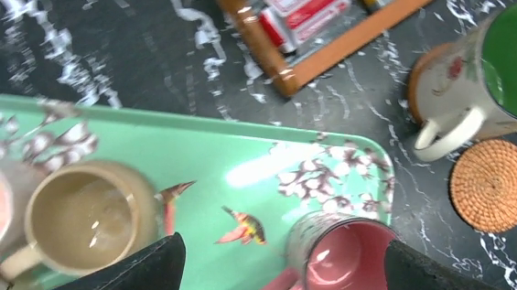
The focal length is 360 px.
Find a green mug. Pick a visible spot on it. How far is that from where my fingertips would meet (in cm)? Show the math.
Where the fingertips would meet: pixel (281, 245), depth ≈ 14.9 cm
Green mug: pixel (513, 76), depth ≈ 36.8 cm
Ahead = object depth − fingertip depth = 36.8 − 14.9 = 21.9 cm
Right of the fingertips ≈ 23.8 cm
Down from the fingertips ≈ -14.7 cm
Distance = √(ahead² + right² + down²) = √(21.9² + 23.8² + (-14.7)²) = 35.5 cm
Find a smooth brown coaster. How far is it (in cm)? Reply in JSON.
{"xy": [425, 59], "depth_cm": 39.3}
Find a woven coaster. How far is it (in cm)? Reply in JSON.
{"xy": [492, 181], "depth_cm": 41.0}
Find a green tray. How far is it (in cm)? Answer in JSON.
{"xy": [271, 174], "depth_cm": 38.2}
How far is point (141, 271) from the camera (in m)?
0.107
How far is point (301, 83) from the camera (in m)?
0.364
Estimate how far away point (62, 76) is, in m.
0.360
